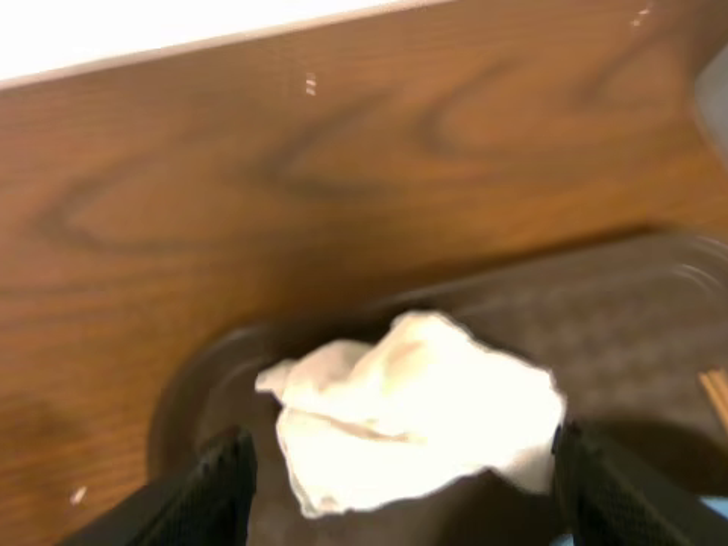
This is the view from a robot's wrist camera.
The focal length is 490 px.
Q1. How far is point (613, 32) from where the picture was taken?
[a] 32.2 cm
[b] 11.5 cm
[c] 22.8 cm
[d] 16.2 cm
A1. a

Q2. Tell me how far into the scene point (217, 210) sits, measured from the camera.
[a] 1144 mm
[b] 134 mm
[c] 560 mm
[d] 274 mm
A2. d

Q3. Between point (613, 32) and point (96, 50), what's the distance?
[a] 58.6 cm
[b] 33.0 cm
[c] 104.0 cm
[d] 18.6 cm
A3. b

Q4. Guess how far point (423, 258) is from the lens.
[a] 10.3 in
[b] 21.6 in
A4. a

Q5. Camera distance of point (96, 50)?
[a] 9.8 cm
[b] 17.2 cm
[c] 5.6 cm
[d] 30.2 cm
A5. d

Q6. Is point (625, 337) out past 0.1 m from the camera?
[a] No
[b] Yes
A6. b

